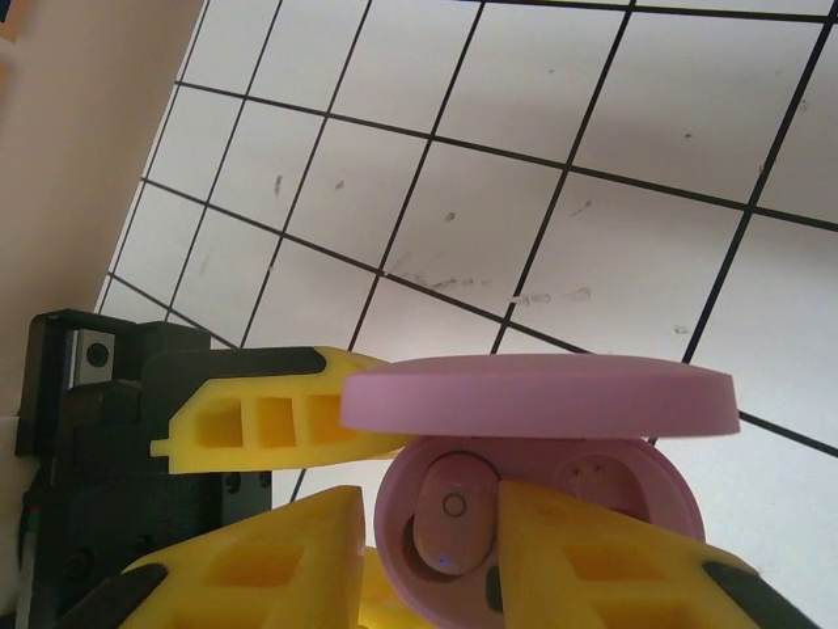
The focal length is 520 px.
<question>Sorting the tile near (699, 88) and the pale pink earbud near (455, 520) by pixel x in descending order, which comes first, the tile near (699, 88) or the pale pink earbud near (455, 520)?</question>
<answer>the tile</answer>
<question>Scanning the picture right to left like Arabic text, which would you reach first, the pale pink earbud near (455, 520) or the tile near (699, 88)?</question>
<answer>the tile</answer>
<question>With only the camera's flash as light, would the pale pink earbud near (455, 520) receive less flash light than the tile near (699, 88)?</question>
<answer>no</answer>
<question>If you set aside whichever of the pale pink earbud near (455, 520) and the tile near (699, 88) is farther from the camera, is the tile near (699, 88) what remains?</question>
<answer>no</answer>
